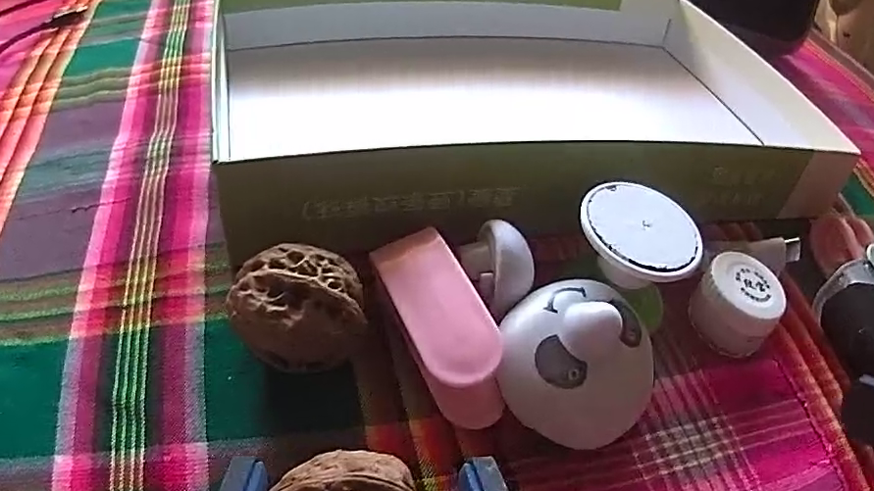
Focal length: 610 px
### What does the pink case measure lengthwise in mm?
49 millimeters

### 30 millimeters: is the pink case wider than that? Answer yes or no.
no

### Now find how far the white round toy near 576,378 is from the pink case near 450,333. Measure in mm.
30 millimeters

